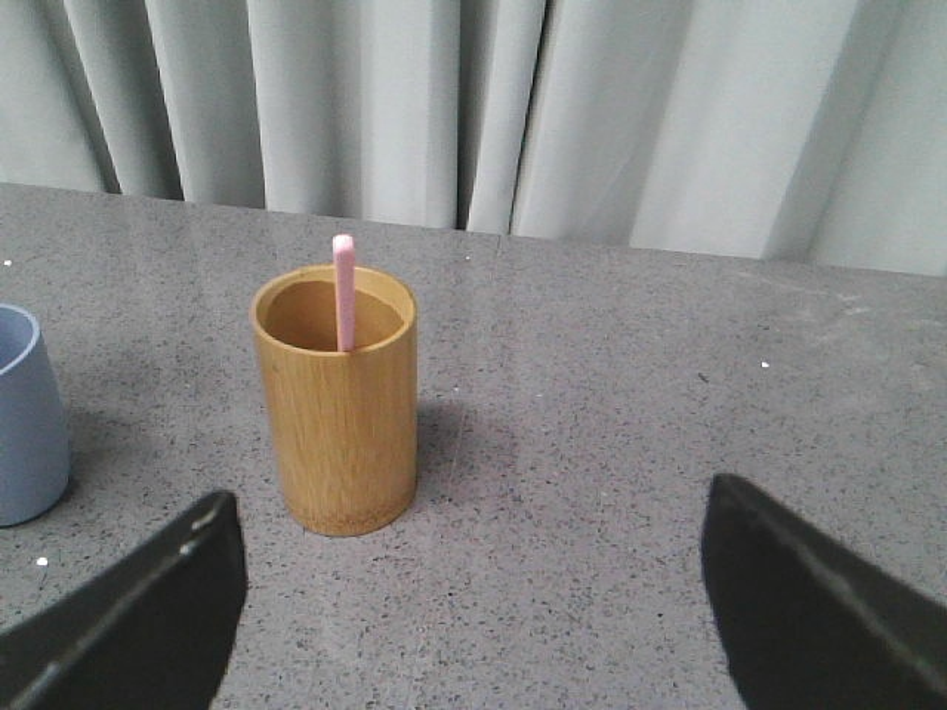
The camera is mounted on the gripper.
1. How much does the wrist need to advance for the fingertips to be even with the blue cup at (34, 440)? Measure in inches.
About 9.3in, forward only.
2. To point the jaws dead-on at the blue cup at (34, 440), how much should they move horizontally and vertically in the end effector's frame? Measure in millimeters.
The gripper should go 228mm left and 111mm down.
